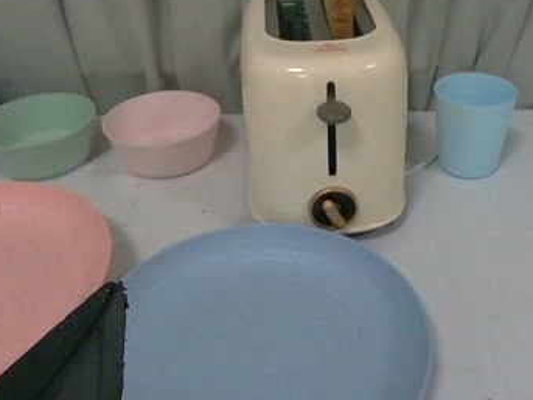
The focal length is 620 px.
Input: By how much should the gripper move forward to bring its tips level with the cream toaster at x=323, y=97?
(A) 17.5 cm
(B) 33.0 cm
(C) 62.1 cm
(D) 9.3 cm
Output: B
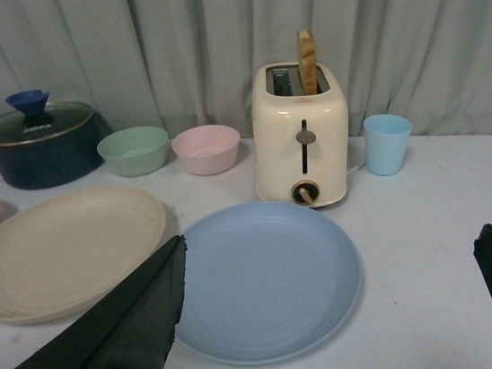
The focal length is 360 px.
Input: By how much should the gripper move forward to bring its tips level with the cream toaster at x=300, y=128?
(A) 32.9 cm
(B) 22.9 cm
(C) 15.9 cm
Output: A
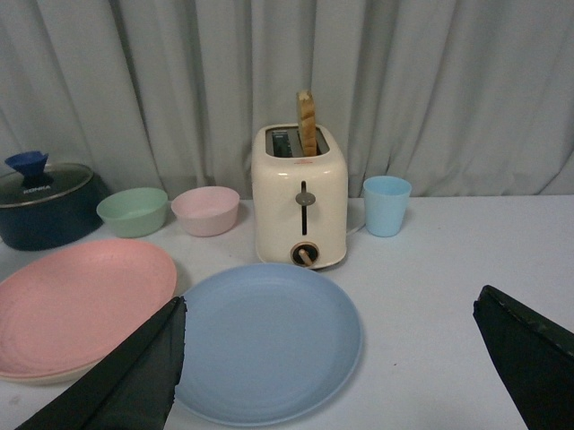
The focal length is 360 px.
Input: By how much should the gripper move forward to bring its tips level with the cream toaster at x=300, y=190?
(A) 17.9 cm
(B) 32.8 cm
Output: B
